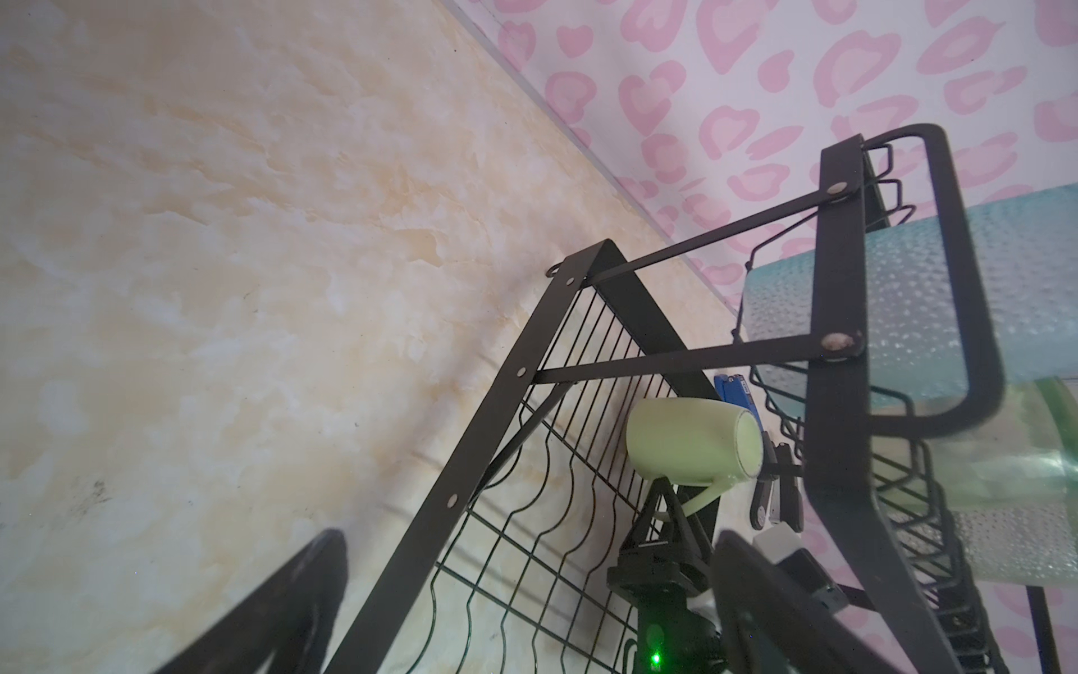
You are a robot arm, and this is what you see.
1. How broad is the pale green mug?
(A) 11.8 cm
(B) 20.4 cm
(C) 4.0 cm
(D) 6.9 cm
(A)
2. what's the real distance the dish rack at (488, 595) to the pale green mug at (694, 441)
(A) 21.5 cm
(B) 11.0 cm
(A)
3. the depth at the dish rack?
(A) 28.7 cm
(B) 135.5 cm
(C) 62.3 cm
(A)
4. How far from the camera would you say the pale green mug is?
(A) 24.6 cm
(B) 68.9 cm
(C) 34.7 cm
(D) 48.9 cm
(C)
